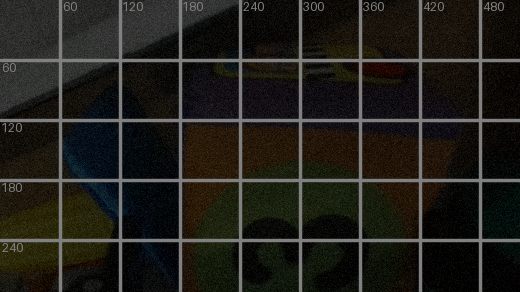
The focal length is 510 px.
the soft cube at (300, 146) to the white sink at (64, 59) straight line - 7.8 centimeters
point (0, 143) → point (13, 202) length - 3.2 centimeters
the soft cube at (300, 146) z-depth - 14.8 centimeters
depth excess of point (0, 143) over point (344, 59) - 5.7 centimeters
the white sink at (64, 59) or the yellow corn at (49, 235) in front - the white sink
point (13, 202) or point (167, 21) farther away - point (13, 202)
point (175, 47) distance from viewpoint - 22.7 centimeters
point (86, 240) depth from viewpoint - 22.2 centimeters
